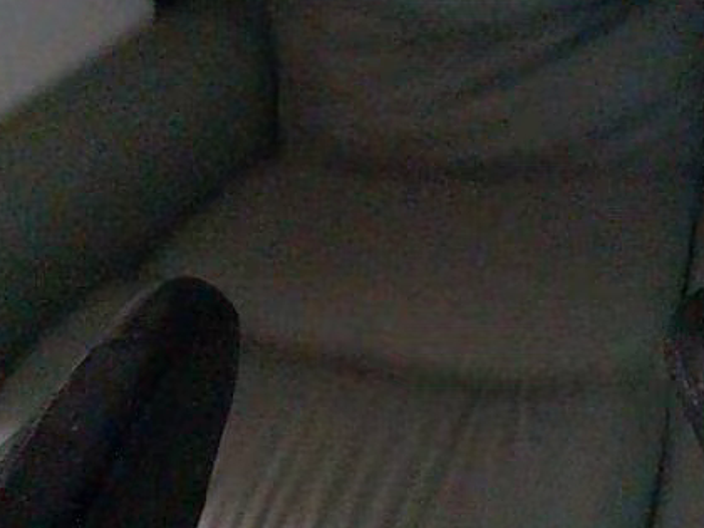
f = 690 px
Of point column 300, row 143 and point column 76, row 423, the more distant from the viewpoint is point column 300, row 143.
Point column 290, row 153 appears at a camera distance of 906 mm.
Seen from the camera, point column 178, row 25 lies at a depth of 916 mm.
The depth of point column 155, row 404 is 73 mm.
The camera sees point column 391, row 388 at a depth of 571 mm.
By my estimate, point column 238, row 523 is 527 mm from the camera.
As the crow flies, point column 290, row 153 to point column 238, row 523 is 511 mm.
